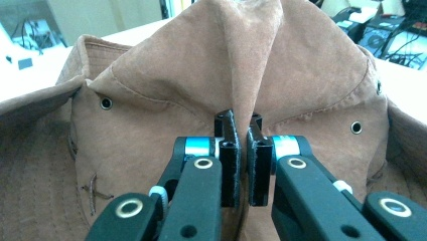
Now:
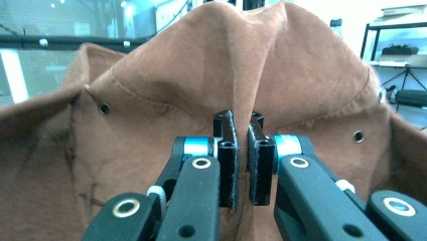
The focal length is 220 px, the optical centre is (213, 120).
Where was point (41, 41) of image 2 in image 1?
out of view
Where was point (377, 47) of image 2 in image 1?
out of view
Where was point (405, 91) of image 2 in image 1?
out of view
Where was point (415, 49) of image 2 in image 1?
out of view
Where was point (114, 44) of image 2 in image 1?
out of view
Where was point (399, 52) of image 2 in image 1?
out of view
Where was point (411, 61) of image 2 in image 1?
out of view
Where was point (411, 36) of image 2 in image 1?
out of view
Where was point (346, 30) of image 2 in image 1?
out of view
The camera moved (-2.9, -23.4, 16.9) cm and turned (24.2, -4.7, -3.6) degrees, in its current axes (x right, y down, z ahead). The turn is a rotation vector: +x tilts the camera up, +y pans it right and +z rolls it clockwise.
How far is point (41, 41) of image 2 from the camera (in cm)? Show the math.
Match in image 1: out of view, so can't triangulate
Estimated depth ≈ 65.1 cm
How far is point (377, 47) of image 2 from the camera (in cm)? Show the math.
Match in image 1: out of view, so can't triangulate
Estimated depth ≈ 263.0 cm
